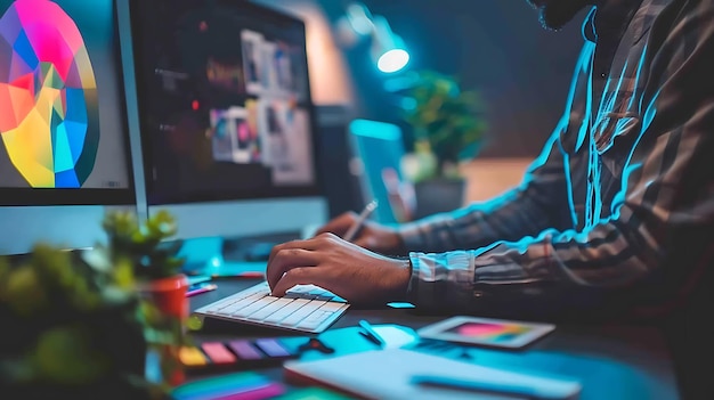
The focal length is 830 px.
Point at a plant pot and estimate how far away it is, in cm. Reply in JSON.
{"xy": [438, 196], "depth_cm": 200.1}
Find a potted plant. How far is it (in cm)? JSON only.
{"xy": [151, 282], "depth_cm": 74.4}
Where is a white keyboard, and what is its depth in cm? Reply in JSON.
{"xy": [280, 309], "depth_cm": 96.2}
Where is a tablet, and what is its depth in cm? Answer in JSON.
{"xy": [486, 332], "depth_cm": 86.8}
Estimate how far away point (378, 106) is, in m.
2.689
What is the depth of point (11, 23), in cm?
105.6
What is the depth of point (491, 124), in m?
2.360
